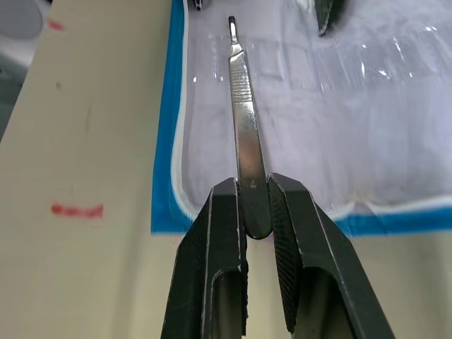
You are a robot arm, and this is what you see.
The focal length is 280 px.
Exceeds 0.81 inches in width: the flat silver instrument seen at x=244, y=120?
nope
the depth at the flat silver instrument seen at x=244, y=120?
122 millimeters
